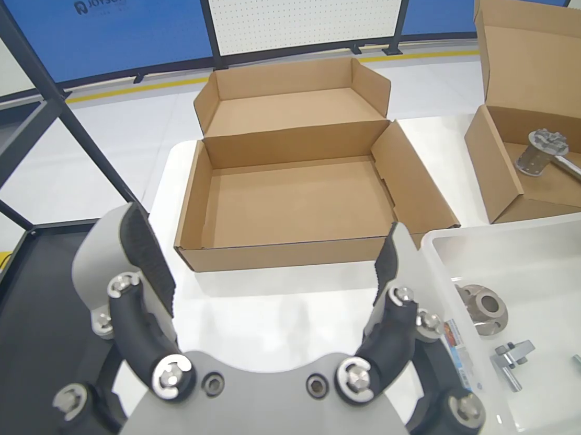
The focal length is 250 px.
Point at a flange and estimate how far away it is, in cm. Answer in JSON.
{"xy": [485, 306], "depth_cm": 26.7}
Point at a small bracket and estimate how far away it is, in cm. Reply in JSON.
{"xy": [511, 358], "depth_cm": 23.2}
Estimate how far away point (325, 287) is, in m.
0.309
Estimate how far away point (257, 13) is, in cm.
168.4
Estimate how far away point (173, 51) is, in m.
1.806
